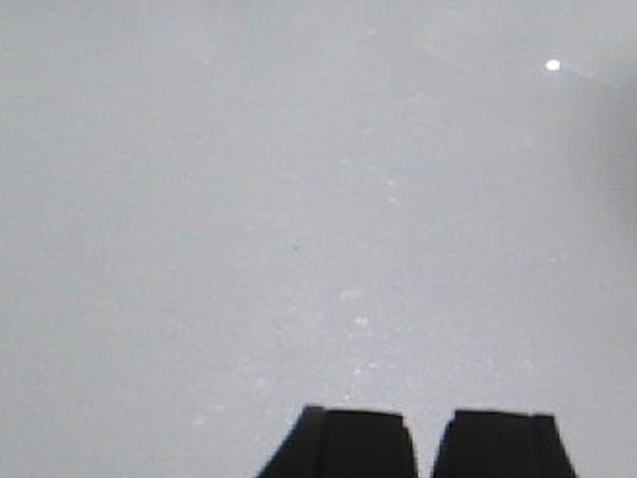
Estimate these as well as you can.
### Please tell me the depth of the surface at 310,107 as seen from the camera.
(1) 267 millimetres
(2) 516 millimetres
2

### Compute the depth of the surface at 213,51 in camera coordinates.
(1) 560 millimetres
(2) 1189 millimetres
1

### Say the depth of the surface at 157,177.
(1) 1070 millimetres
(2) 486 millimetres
2

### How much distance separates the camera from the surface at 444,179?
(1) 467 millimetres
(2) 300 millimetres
1

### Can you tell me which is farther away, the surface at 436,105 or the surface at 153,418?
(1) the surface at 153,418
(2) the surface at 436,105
2

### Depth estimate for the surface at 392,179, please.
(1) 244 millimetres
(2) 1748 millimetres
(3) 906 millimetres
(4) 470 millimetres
4

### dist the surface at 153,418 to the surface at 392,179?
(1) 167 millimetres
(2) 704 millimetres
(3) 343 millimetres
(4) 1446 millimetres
1

